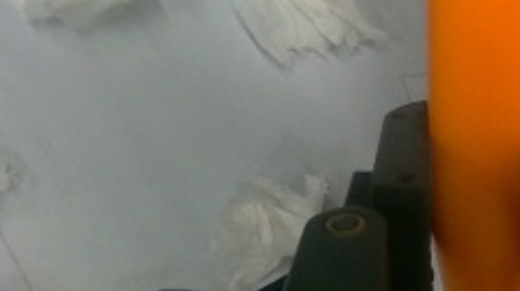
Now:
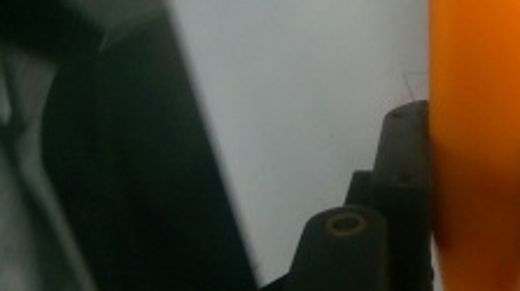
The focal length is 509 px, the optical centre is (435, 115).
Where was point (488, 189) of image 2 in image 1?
moved
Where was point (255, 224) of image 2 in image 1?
out of view
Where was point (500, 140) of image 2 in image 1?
moved
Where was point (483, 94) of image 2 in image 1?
moved
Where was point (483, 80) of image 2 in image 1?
moved
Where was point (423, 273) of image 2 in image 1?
on the gripper
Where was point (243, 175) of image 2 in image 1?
out of view
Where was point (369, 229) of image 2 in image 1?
on the gripper
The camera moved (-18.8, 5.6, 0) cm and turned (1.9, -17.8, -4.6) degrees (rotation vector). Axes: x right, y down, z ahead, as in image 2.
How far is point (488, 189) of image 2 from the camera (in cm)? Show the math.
Match in image 1: it moved, so can't triangulate
Estimated depth ≈ 9.0 cm
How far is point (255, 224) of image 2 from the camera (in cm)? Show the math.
Match in image 1: out of view, so can't triangulate
Estimated depth ≈ 22.0 cm
